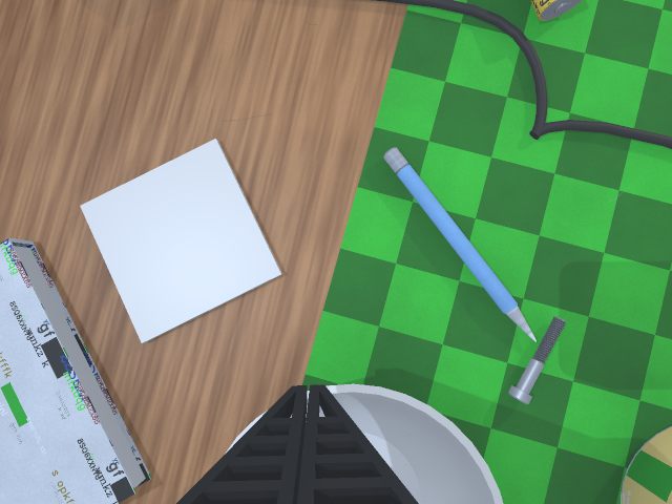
[request] 10 centimetres: is the bolt at (537,362) farther than that from the camera? (Y/N)
[reply] Y
[request] the depth at point (667,224)?
[reply] About 21.4 centimetres
[request] I want to know how far the tile at (180,240) is from the camera.
[reply] About 21.7 centimetres
